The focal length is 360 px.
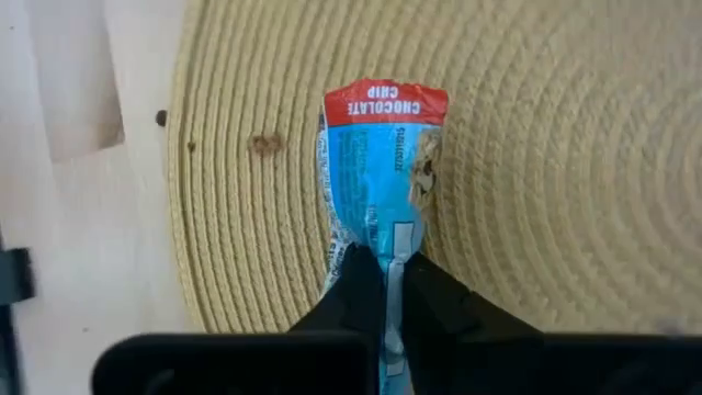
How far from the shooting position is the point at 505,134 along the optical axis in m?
0.094

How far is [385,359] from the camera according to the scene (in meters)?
0.086

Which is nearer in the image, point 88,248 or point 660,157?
point 660,157

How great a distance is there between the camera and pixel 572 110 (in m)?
0.089

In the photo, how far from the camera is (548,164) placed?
92mm

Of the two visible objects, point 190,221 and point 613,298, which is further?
point 190,221

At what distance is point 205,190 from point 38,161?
8.2cm

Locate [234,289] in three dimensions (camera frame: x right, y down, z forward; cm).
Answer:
(-4.1, 3.1, 12.2)

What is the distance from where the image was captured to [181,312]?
0.423 feet

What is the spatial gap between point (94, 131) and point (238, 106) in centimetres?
6.4

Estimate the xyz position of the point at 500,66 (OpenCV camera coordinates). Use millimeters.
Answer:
(39, -35, 93)

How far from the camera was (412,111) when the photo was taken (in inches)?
3.20

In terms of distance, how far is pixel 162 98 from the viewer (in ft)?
0.406

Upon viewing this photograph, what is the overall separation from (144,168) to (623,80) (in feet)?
0.490

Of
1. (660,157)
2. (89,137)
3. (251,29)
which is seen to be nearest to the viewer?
(660,157)

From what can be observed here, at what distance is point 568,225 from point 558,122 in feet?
0.088

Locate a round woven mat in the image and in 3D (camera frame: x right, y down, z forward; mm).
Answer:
[548, 175], at (51, -6, 92)

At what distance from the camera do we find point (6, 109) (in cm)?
14.7
